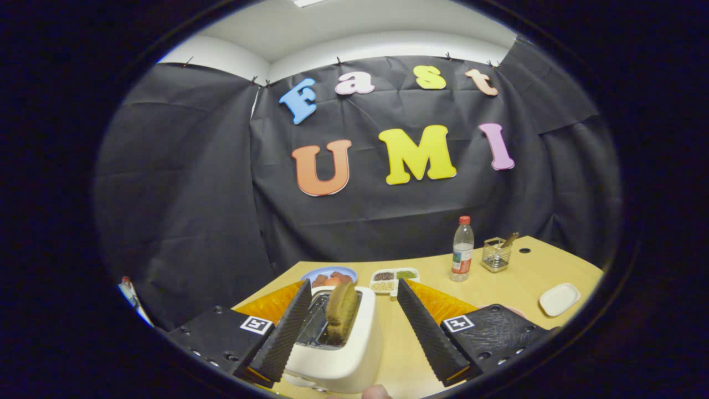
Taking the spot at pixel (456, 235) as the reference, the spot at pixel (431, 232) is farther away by 37.1 centimetres.
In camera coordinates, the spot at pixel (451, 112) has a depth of 78.8 centimetres.
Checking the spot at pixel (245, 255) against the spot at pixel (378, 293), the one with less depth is the spot at pixel (378, 293).
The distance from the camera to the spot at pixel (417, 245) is 85.3 centimetres.
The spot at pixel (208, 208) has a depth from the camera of 62.1 centimetres.
